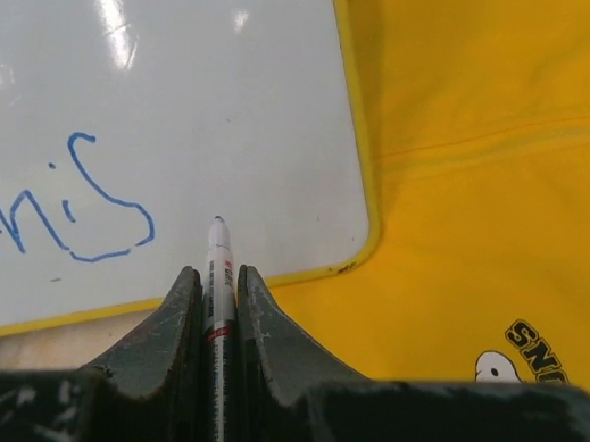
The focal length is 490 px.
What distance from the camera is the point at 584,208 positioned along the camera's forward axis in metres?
0.236

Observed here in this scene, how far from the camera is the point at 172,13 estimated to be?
203 mm

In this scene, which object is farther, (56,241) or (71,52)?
(56,241)

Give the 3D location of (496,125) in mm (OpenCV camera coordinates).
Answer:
(102, -49, 263)

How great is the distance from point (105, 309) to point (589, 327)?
23.3 cm

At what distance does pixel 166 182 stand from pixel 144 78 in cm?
5.0

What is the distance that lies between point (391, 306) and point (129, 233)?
13.7 cm

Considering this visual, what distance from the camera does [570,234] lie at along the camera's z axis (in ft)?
0.773

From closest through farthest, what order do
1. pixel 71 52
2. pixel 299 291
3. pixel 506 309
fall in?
1. pixel 71 52
2. pixel 506 309
3. pixel 299 291

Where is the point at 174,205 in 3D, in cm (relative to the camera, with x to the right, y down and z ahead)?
(-6.1, -0.8, 24.1)

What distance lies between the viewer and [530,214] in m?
0.244

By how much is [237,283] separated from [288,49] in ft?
0.422

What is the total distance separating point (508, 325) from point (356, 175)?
0.095 m

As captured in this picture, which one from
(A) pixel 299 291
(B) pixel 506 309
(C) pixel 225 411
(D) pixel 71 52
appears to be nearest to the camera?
(C) pixel 225 411

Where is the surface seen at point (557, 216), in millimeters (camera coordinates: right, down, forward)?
(119, -2, 239)

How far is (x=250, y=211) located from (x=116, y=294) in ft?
0.291

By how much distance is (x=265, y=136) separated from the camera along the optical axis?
9.06 inches

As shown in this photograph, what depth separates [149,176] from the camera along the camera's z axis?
0.234 m

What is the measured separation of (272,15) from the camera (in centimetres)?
20.7

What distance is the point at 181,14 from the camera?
8.03 inches

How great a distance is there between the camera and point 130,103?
0.718 ft

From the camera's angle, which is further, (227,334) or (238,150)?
(238,150)

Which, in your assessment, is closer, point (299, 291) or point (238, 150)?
point (238, 150)
